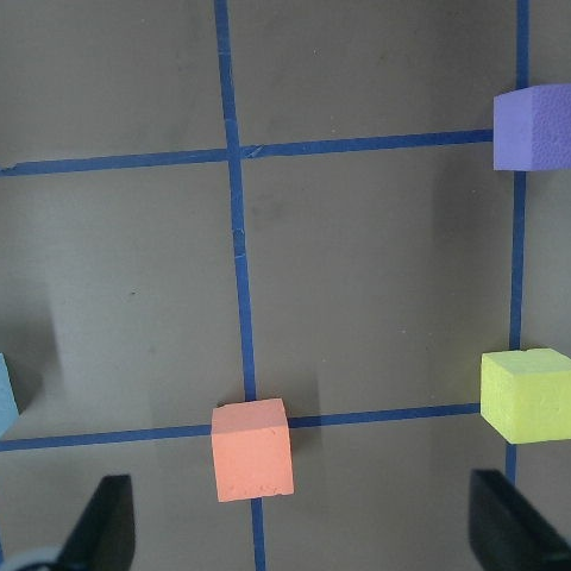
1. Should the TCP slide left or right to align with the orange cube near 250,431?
Left.
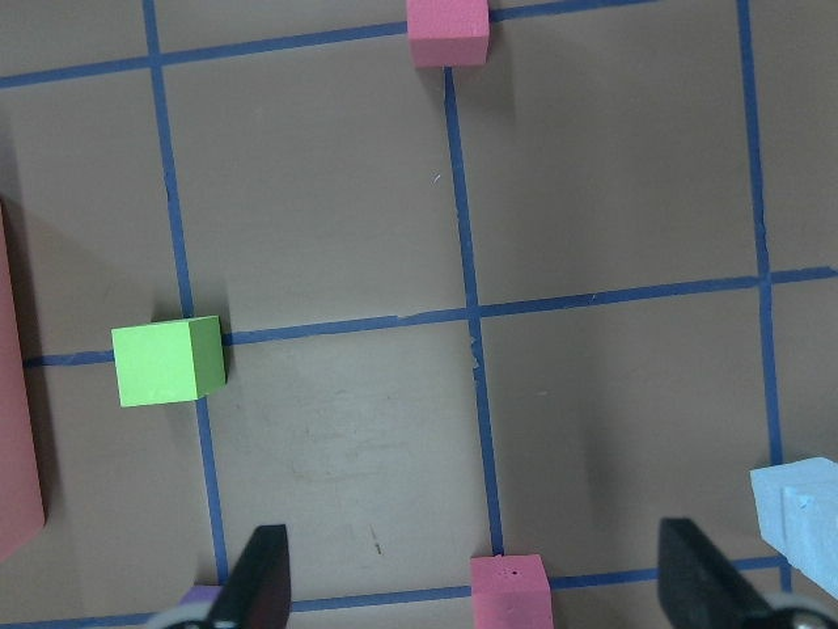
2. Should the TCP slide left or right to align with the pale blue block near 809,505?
Right.
